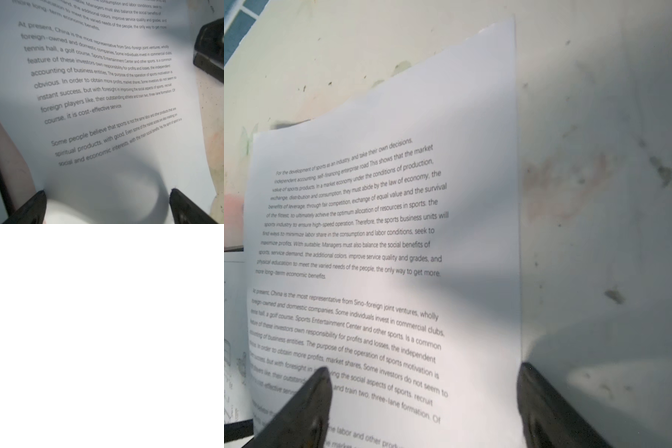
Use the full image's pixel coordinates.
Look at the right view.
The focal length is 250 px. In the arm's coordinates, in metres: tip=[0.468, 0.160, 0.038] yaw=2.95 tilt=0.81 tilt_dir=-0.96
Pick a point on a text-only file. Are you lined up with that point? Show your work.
Text-only file: pixel (385, 233)
Where the gripper would land if lowered vertically: (450, 354)
Error right in the image ≈ -0.039 m
Error up in the image ≈ 0.053 m
Image right, in the arm's axes = (cos(yaw), sin(yaw)) = (cos(2.95), sin(2.95)) = (-0.982, 0.190)
Image up, in the arm's axes = (-sin(yaw), cos(yaw)) = (-0.190, -0.982)
Move = error right × image right + error up × image up = -0.039 × (-0.982, 0.190) + 0.053 × (-0.190, -0.982) = (0.028, -0.059) m
Target = tip + move = (0.468, 0.160) + (0.028, -0.059) = (0.496, 0.101) m
Length of the move = √(0.028² + (-0.059)²) = 0.065 m
Lined up (within 0.02 m)? 0.065 ≥ 0.02, so no
